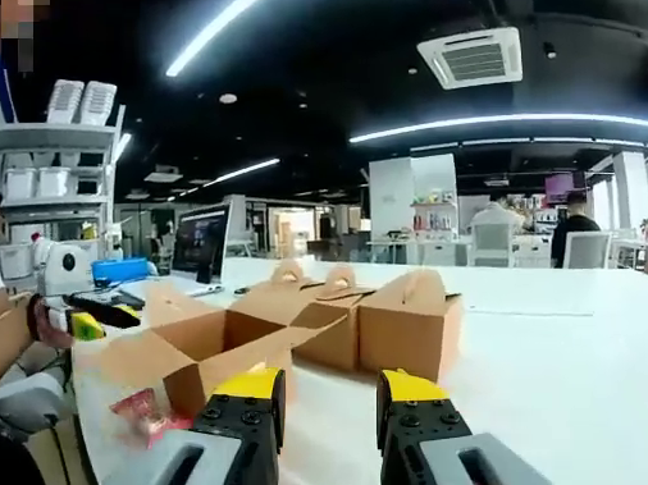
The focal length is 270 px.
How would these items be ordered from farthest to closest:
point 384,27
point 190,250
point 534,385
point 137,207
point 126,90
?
1. point 137,207
2. point 126,90
3. point 384,27
4. point 190,250
5. point 534,385

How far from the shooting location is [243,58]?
86.19 inches

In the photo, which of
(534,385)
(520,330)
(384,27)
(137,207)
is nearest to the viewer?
(534,385)

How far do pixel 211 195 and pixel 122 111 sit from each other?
12.191 feet

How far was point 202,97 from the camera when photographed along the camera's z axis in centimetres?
281.5

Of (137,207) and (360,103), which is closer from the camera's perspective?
(360,103)

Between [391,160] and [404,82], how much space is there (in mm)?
2350

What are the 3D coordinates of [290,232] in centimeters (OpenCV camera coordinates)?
(-64.7, -19.6, 513.9)

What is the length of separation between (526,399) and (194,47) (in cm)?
287.1

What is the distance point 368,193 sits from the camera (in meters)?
5.26

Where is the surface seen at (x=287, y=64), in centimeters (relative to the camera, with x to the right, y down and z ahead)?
(-39.2, -186.2, 237.4)

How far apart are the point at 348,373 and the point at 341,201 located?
16.891 ft

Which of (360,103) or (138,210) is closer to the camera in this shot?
(360,103)

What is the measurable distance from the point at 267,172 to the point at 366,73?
3.03 meters

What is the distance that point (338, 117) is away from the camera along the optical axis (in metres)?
3.55

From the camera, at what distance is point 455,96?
270.5 cm

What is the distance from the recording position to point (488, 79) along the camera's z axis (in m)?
1.96

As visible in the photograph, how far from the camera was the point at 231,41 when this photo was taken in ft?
6.26

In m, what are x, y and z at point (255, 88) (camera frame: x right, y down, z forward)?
(-0.828, -1.840, 2.797)

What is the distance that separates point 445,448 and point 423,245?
11.512 feet

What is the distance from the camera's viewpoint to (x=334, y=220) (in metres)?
5.27

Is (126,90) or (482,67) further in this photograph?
(126,90)

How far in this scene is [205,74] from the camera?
236.7 cm
